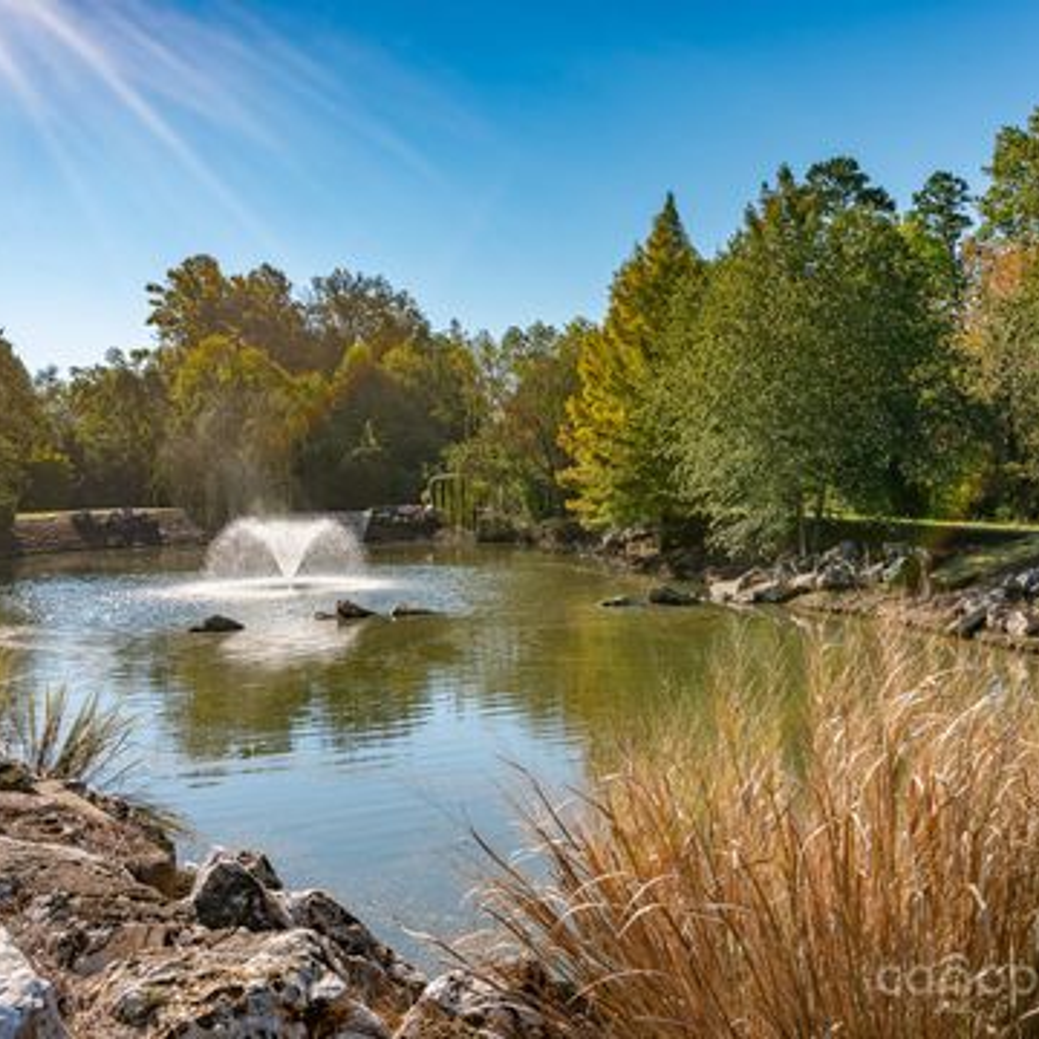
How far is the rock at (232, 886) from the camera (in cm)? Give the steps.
Edges: (191, 890), (282, 890)
True span ≈ 32.0 cm
Apparent span = 282 - 191 = 91 px
Focal length ≈ 1120 px
Distance from the camera = focal length * true span / apparent span = 1120 * 32.0 / 91 = 393.8 cm
